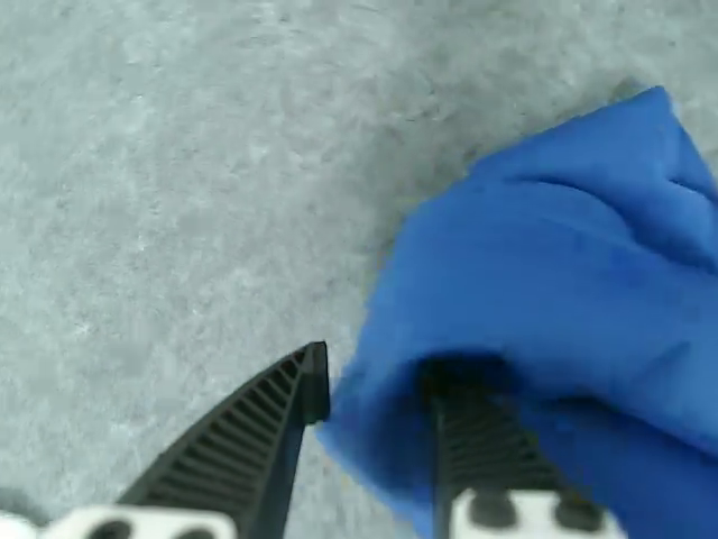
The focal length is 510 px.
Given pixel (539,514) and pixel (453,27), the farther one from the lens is pixel (453,27).
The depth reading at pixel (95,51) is twenty-four centimetres.
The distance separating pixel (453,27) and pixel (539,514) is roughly twenty centimetres.
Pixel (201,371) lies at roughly twenty-two centimetres from the camera.
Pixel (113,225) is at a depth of twenty-three centimetres.
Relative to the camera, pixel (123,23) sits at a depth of twenty-four centimetres.
